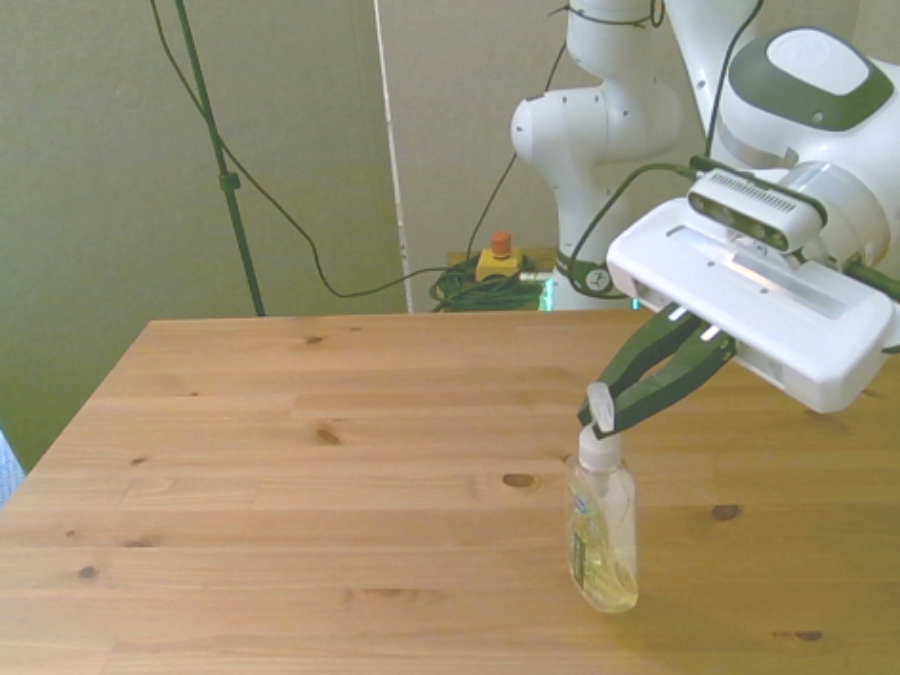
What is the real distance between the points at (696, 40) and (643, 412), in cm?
38.6
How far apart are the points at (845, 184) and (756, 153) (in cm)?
8.6
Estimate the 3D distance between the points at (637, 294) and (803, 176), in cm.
13.2
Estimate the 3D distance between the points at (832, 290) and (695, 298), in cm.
8.1
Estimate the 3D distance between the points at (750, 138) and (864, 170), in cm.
8.6
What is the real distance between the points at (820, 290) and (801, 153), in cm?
11.3
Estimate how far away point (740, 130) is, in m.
0.532
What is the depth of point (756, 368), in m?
0.469
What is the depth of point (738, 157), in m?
0.554
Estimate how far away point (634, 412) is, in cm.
47.0
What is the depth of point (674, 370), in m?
0.464
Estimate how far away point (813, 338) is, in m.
0.432
